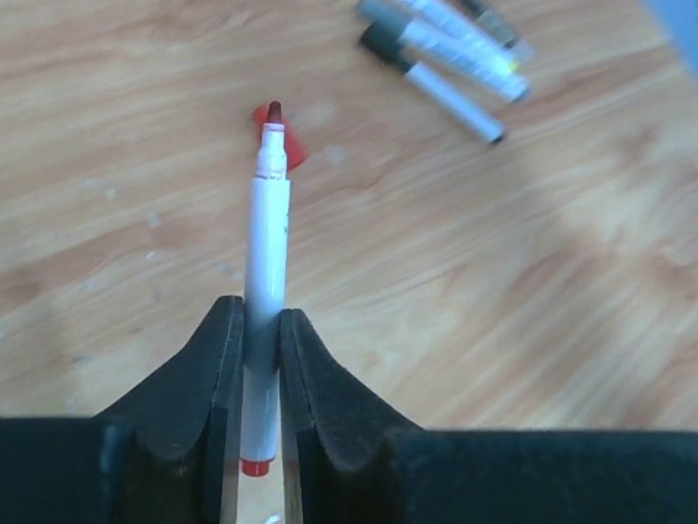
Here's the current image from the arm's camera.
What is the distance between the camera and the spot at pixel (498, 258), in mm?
365
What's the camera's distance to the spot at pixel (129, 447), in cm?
3.4
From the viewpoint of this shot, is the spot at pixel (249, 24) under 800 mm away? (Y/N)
Y
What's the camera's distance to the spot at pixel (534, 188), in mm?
400
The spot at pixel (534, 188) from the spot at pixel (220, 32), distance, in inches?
8.2
